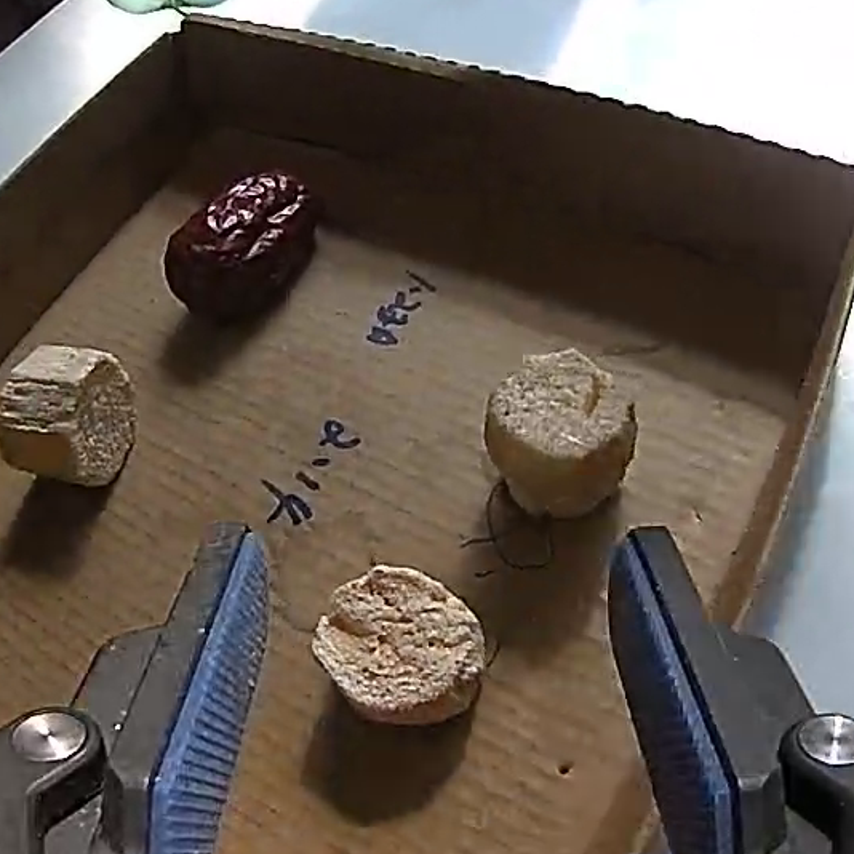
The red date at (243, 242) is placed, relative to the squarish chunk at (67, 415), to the right in this shot.
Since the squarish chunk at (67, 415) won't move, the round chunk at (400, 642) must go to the left in the image to meet it.
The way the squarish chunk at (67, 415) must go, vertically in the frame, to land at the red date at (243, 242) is up.
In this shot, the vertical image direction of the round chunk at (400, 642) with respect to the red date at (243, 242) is down.
